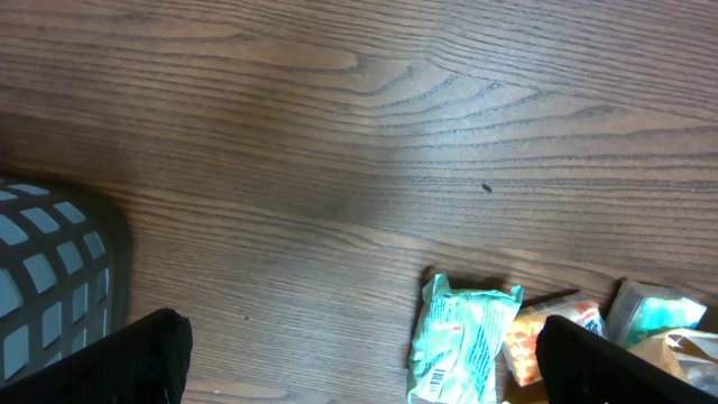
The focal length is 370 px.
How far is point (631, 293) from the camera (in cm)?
28.2
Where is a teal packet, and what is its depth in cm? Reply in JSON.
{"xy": [465, 315], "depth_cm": 26.9}
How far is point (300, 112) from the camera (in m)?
0.26
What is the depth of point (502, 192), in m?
0.28
